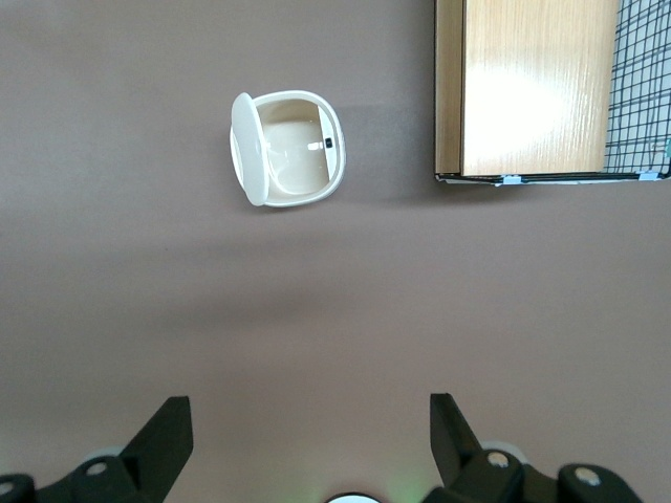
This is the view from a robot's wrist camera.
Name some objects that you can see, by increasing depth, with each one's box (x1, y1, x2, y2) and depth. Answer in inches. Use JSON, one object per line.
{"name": "light wooden box", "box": [435, 0, 619, 177], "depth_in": 16.7}
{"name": "white plastic container", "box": [230, 90, 346, 207], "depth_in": 23.6}

